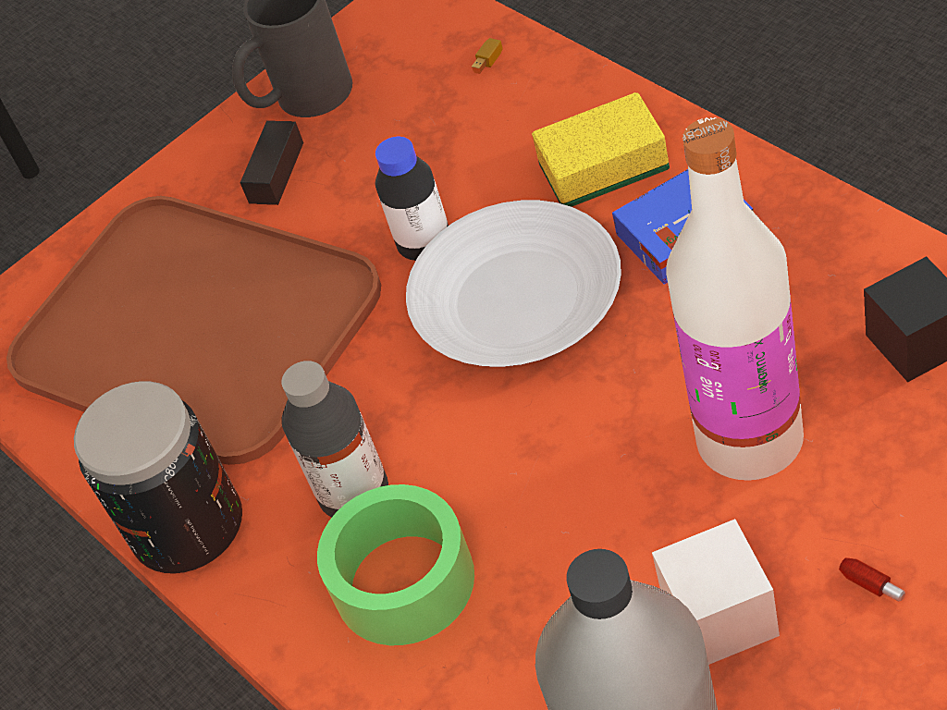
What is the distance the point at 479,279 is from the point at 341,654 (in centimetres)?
33.8

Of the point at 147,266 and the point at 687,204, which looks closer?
the point at 687,204

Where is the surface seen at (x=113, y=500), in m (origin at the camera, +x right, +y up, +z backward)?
(-0.247, -0.100, -1.216)

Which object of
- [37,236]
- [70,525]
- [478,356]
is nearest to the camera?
[478,356]

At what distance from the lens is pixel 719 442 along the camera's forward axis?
1217 mm

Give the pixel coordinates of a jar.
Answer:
[157,477]

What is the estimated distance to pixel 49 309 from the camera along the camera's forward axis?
1481mm

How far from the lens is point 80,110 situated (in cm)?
289.3

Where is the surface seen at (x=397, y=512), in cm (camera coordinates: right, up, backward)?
(-5.4, -11.1, -124.6)

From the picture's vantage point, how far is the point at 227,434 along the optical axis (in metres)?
1.359

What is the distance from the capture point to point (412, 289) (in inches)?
54.61

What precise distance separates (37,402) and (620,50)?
1.509m

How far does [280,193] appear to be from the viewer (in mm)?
1512

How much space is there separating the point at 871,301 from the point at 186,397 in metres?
0.530

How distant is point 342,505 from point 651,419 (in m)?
0.232

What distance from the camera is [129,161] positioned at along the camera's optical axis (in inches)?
109.86

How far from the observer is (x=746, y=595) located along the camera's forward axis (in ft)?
3.667

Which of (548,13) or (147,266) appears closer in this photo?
(147,266)
